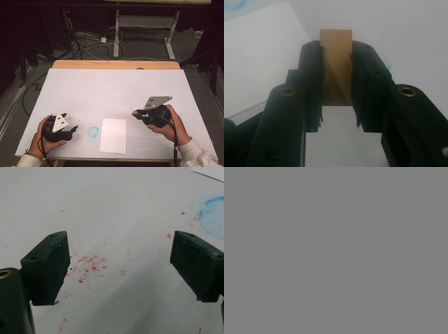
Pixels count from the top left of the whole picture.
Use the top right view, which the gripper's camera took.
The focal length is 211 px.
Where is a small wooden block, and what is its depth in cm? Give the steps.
Position in the image: (336, 65)
Edges: (336, 29), (336, 105)
Size in the image = 105 − 29 = 76 px
Physical size ≈ 3.8 cm
Depth = focal length × physical size ÷ size in the image = 211 × 3.8 ÷ 76 = 10.5 cm
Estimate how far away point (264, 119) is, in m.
0.062
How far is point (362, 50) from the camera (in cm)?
9.8
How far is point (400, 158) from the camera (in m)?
0.065
